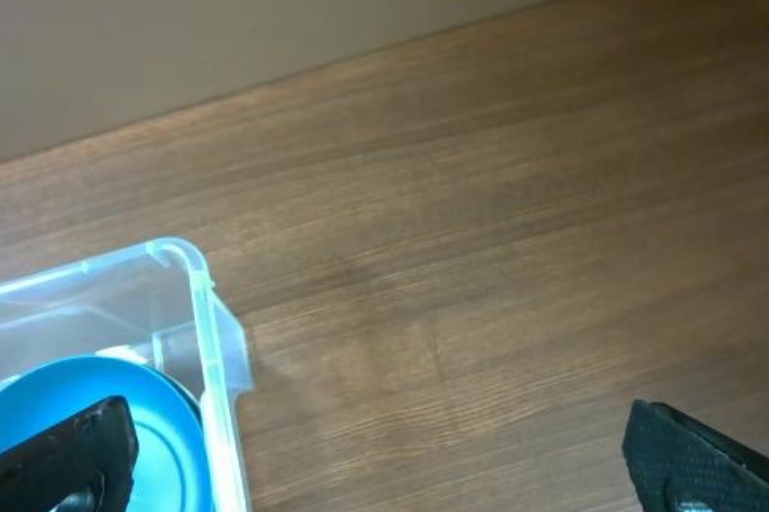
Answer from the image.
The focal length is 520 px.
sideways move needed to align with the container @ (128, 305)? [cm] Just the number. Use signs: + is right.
-19.3
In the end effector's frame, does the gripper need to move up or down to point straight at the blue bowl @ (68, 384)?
down
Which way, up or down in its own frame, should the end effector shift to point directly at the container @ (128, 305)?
down
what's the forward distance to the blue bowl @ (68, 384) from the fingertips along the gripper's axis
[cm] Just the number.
21.9
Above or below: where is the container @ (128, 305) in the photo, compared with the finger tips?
above
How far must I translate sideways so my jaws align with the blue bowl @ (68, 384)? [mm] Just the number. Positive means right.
-237
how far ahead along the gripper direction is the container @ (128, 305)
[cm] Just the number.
24.3
